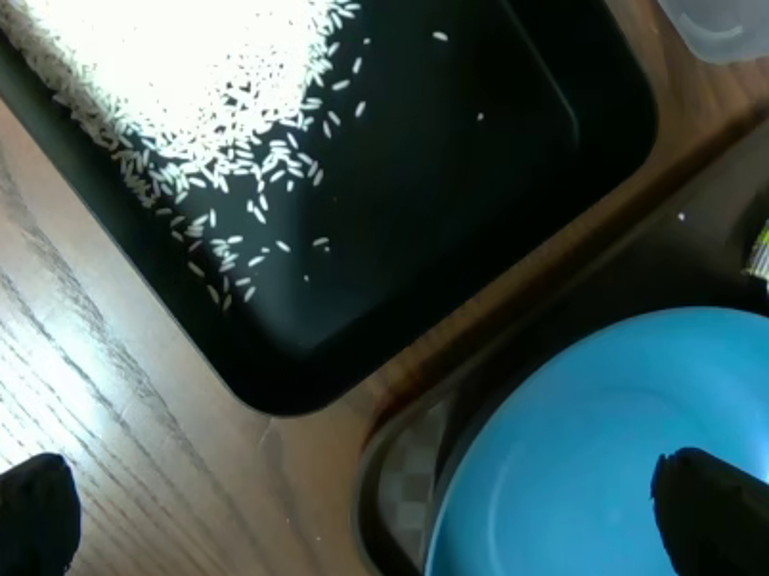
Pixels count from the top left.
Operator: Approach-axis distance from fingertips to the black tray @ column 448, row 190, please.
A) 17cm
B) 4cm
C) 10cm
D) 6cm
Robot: A) 17cm
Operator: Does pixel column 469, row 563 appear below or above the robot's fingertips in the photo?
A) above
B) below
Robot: B) below
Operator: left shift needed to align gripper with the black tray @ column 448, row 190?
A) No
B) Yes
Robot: A) No
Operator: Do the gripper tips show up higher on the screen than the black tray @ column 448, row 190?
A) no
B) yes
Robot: A) no
